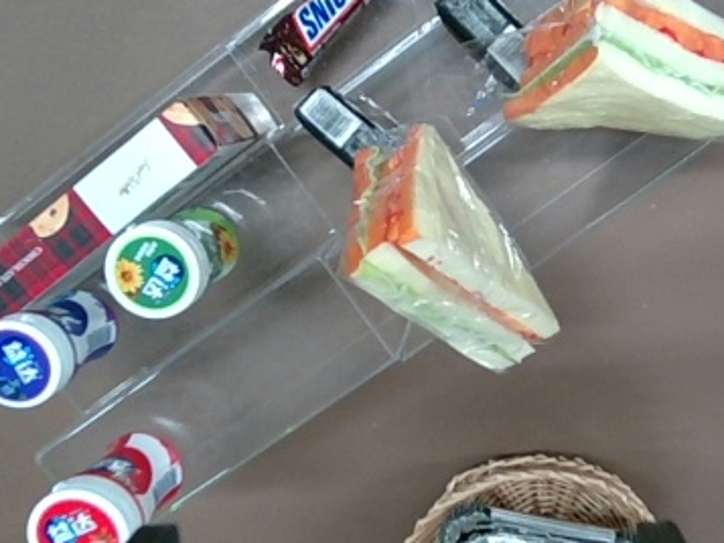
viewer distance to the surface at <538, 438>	63cm
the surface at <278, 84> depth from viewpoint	59cm
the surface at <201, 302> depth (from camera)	64cm
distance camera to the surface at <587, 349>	60cm
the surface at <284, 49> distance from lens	55cm
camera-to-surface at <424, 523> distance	59cm
